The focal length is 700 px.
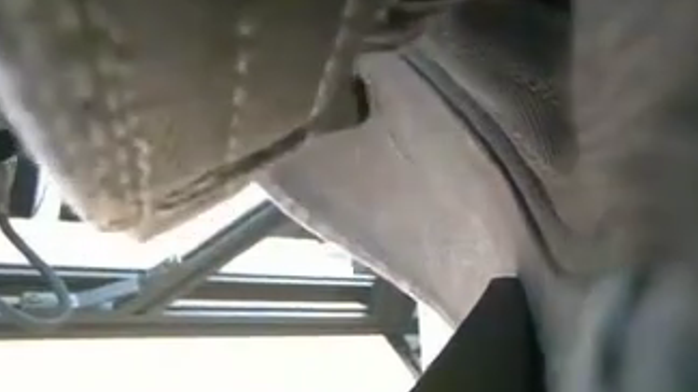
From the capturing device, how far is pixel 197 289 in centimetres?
62.7

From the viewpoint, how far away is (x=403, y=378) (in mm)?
609

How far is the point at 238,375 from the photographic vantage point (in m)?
0.558

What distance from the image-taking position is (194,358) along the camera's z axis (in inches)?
22.25

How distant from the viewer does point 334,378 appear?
1.920 feet

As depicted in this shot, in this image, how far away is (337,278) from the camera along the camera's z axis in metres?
0.712

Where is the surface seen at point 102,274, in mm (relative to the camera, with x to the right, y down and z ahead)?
(-197, 64, 607)

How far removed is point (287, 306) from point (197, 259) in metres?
0.105

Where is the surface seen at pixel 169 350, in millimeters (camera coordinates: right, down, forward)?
(-135, 118, 567)

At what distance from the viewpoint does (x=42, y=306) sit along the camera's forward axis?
21.61 inches

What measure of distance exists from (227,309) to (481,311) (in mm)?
546

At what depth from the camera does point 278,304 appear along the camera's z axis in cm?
64.9

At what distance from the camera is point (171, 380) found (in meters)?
0.534

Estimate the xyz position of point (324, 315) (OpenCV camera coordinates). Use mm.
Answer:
(-20, 109, 653)
